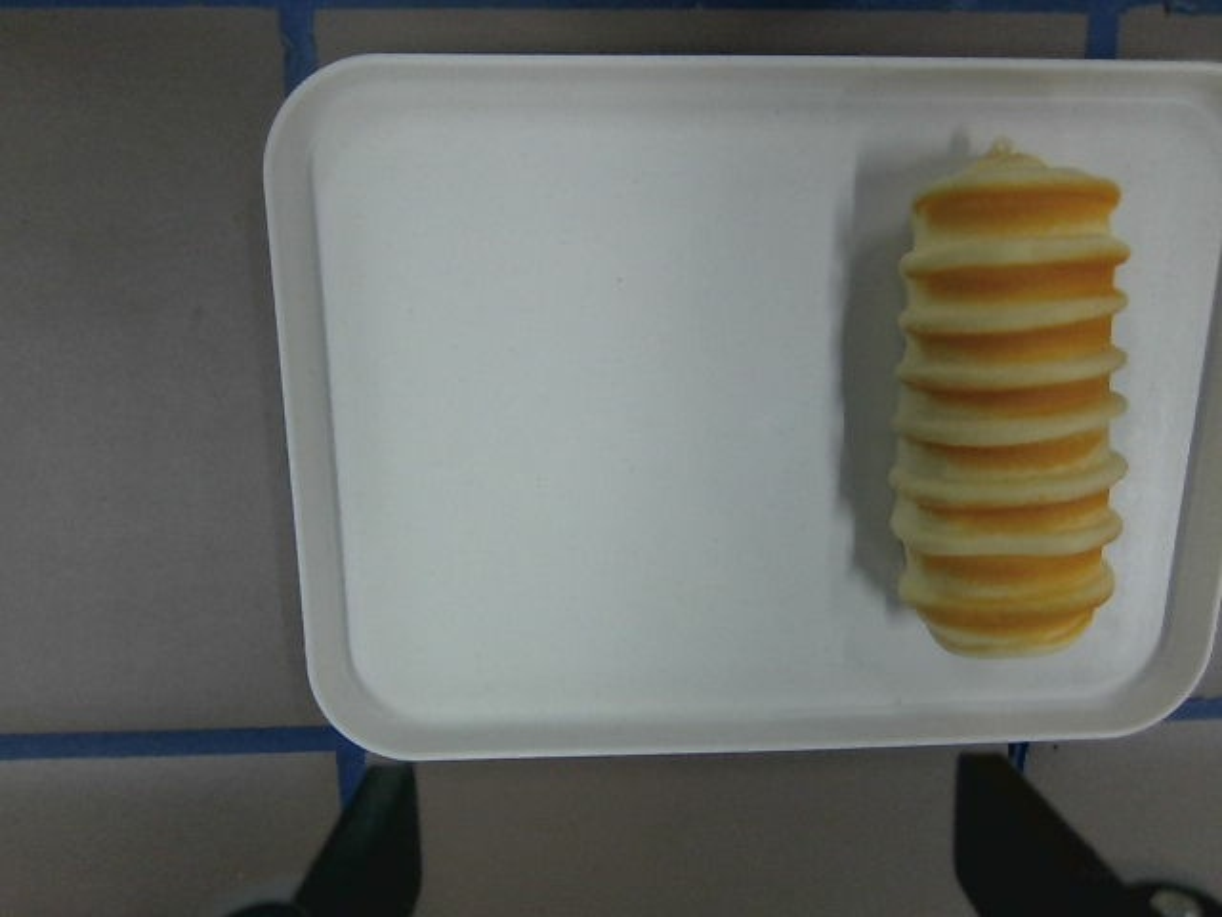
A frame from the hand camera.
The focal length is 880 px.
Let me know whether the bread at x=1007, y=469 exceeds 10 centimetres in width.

No

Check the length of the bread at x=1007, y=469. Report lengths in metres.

Roughly 0.147 metres

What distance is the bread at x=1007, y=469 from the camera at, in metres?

Roughly 0.255 metres

